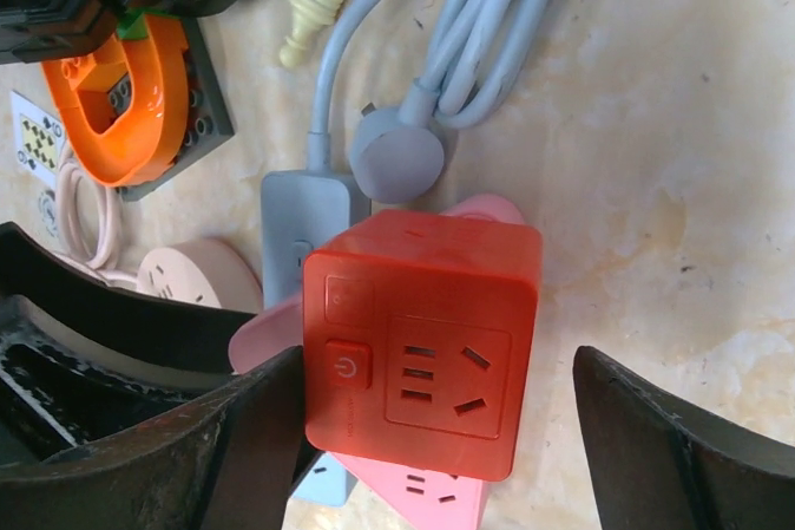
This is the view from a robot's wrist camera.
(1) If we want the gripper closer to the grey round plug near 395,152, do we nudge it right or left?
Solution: left
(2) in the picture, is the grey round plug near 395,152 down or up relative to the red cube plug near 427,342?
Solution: up
